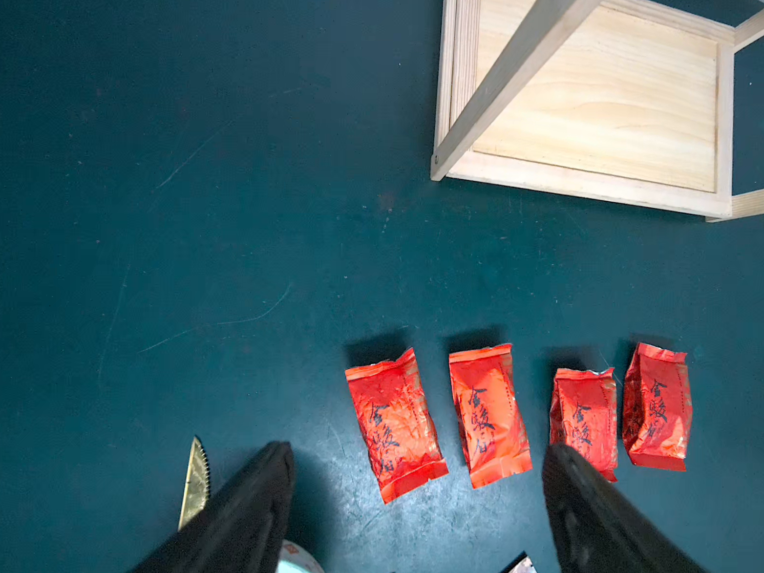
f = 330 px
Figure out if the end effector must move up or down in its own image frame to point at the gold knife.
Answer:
down
